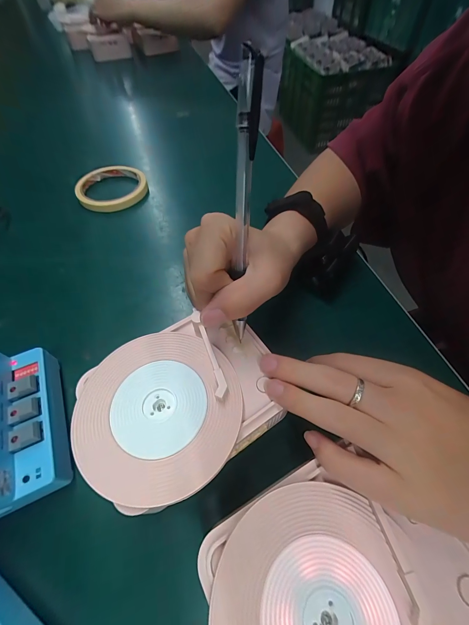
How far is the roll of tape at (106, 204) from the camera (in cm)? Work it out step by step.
Edge pixels: (75, 196), (147, 181)
Real size parallel to the image plane ≈ 10.0 cm
Apparent size = √((147 - 75)² + (196 - 181)²) = 74 px
Focal length ≈ 270 px
Distance = focal length · real size / apparent size = 270 · 10.0 / 74 = 36.5 cm
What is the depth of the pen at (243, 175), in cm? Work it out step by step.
Edge pixels: (253, 46), (234, 327)
Real size parallel to the image plane ≈ 17.0 cm
Apparent size = √((253 - 234)² + (327 - 46)²) = 282 px
Distance = focal length · real size / apparent size = 270 · 17.0 / 282 = 16.3 cm
